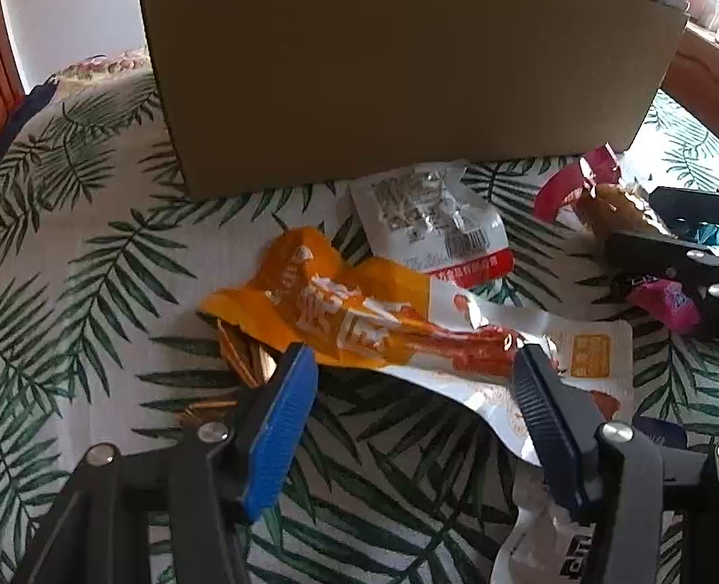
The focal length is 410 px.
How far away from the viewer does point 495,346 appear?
14.0 cm

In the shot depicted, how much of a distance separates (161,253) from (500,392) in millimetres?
164

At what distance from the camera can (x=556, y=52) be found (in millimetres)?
166

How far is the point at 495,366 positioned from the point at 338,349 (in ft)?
0.181

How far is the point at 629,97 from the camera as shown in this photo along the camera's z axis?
200mm

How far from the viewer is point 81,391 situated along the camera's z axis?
0.466 ft

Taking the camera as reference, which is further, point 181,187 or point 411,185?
point 181,187

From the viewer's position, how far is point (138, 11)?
1.360 metres

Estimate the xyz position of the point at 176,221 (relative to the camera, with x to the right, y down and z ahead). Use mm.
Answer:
(-96, -34, 197)

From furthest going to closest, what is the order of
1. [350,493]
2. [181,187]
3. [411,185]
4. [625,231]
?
[181,187]
[411,185]
[625,231]
[350,493]

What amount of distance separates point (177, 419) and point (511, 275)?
15.7 centimetres

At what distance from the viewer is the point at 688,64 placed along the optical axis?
0.825 metres

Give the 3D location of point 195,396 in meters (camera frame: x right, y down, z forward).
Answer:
(-0.063, 0.041, 0.146)

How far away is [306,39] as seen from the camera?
0.469ft

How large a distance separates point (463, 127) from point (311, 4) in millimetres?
108

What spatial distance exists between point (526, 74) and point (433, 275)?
0.117 metres

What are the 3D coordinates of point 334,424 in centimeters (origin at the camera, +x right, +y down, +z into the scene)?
(-1.0, 4.8, 14.3)

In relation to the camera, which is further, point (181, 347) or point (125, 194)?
point (125, 194)

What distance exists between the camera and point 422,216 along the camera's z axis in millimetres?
179

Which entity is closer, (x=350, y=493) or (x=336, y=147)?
(x=350, y=493)

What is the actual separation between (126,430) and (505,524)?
142 millimetres

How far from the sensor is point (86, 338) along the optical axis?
0.156 m

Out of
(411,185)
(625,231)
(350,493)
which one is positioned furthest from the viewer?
(411,185)
